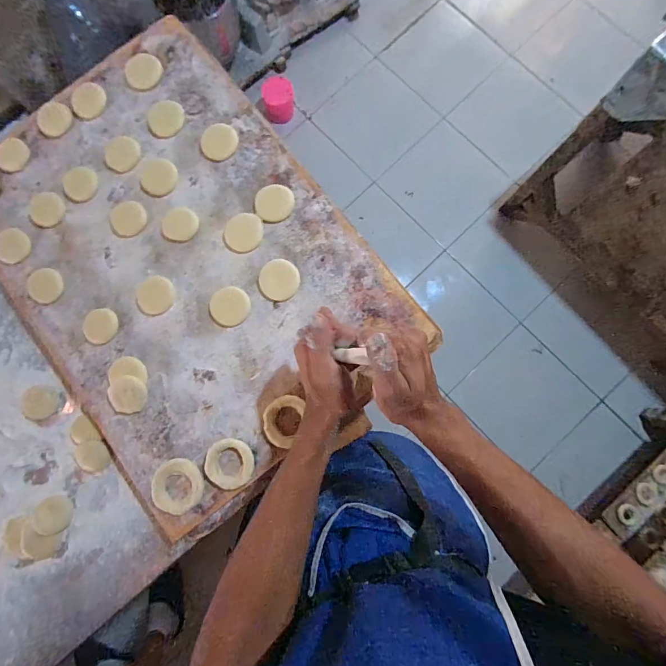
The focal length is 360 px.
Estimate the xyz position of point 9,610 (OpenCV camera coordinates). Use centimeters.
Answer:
(-44.1, 37.7, 47.5)

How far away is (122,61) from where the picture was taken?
50.7 centimetres

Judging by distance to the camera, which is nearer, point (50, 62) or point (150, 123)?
point (150, 123)

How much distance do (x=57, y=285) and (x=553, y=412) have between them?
58.91 inches

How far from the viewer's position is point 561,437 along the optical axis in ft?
4.34

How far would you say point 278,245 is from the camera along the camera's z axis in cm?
47.7

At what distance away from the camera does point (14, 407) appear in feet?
1.61

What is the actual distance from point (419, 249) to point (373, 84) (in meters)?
0.80

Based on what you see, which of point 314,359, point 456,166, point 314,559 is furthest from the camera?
point 456,166

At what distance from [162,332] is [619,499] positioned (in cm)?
131.8

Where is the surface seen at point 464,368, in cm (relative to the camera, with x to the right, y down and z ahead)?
(49.9, 13.2, 142.3)

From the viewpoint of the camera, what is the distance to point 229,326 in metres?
0.46

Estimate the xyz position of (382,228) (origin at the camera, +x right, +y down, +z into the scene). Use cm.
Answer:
(19.4, -42.1, 145.2)

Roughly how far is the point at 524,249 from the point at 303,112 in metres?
1.07

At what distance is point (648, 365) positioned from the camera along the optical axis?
1.40 metres

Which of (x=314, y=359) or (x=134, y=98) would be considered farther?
(x=134, y=98)

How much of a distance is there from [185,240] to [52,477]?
374mm

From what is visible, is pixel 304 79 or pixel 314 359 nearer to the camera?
pixel 314 359

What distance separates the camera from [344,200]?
56.17 inches

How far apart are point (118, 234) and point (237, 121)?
0.23 metres

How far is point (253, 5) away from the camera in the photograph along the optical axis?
1.42 metres

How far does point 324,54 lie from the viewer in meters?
1.60

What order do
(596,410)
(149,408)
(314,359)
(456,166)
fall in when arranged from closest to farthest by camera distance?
(314,359), (149,408), (596,410), (456,166)
